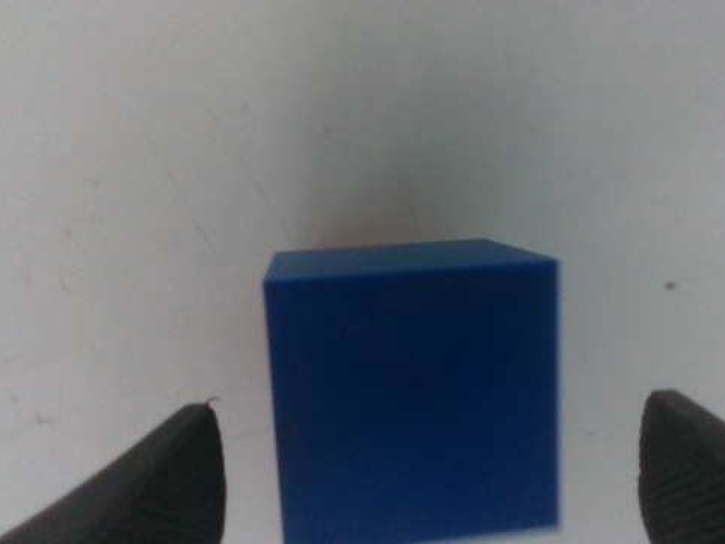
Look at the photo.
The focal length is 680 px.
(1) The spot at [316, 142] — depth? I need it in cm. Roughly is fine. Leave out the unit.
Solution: 23
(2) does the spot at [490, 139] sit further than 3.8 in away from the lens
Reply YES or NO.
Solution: YES
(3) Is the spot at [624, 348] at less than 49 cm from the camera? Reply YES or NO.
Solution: YES
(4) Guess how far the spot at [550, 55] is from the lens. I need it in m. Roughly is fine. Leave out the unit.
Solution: 0.23
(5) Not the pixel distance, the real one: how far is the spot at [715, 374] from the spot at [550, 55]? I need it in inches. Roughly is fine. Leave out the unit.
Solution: 5
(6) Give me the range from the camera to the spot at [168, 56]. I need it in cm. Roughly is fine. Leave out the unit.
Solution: 22
